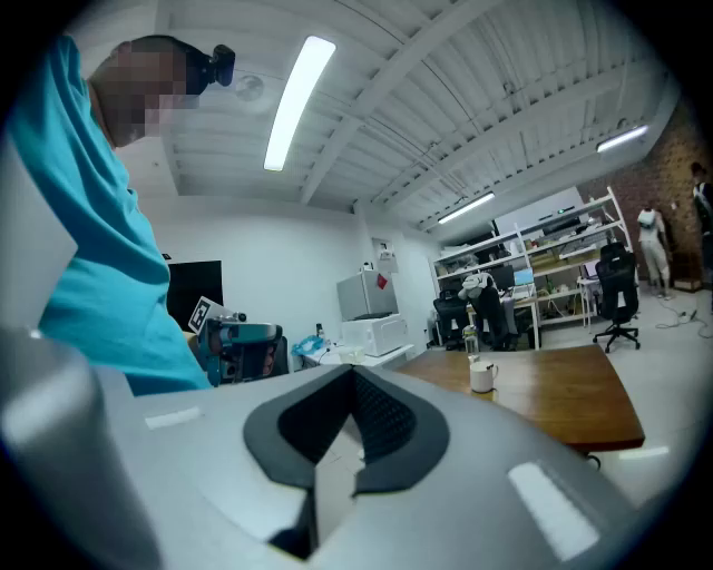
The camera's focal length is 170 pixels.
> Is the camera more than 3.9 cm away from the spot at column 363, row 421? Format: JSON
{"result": true}
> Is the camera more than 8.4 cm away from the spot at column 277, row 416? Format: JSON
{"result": false}
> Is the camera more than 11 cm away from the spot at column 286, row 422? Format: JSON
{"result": false}
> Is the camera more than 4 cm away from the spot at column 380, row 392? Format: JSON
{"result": true}
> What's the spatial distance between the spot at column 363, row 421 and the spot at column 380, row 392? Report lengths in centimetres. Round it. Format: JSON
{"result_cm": 4}
